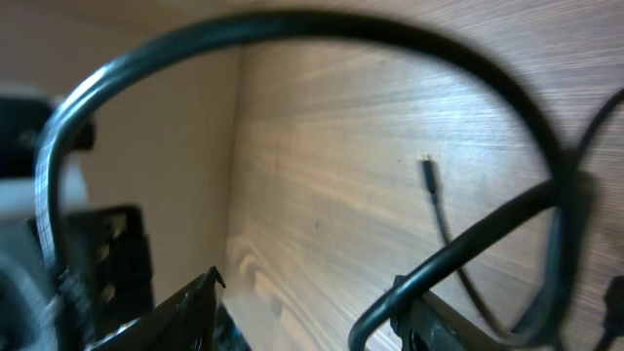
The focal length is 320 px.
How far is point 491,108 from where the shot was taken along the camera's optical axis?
276 millimetres

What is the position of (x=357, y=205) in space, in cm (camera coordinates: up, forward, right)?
(-4.1, 42.3, 6.5)

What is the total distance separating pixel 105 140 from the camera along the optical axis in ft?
2.25

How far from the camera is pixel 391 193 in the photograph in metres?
0.37

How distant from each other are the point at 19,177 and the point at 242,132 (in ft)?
2.08

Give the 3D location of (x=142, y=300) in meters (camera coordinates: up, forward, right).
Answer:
(-0.073, 0.181, -0.096)

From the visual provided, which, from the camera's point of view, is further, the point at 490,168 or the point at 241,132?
the point at 241,132

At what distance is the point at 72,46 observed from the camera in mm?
630

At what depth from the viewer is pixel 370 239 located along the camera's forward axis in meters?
0.40

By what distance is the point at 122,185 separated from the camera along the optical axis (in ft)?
2.36

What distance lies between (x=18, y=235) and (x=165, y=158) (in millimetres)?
665

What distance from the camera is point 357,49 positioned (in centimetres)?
42.6

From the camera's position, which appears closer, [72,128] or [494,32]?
[72,128]

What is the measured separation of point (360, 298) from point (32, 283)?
1.213 ft

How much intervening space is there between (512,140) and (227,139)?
0.68m

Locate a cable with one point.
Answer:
(458, 263)

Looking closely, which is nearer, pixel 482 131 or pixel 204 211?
pixel 482 131

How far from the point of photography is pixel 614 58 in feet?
0.69
